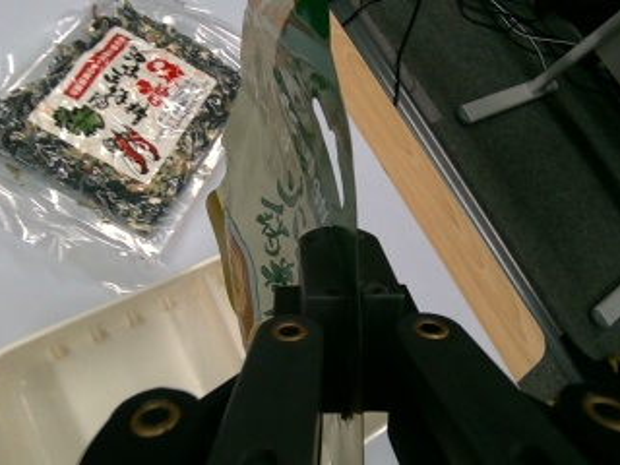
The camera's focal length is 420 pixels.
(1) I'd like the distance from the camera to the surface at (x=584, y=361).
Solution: ~125.9 centimetres.
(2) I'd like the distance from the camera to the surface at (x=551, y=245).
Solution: ~138.4 centimetres.
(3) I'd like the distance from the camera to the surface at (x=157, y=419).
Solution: ~5.7 centimetres.
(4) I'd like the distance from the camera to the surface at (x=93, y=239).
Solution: ~31.5 centimetres.
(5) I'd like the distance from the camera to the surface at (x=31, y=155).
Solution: ~30.5 centimetres.
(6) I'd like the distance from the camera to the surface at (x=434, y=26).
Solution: ~154.5 centimetres.
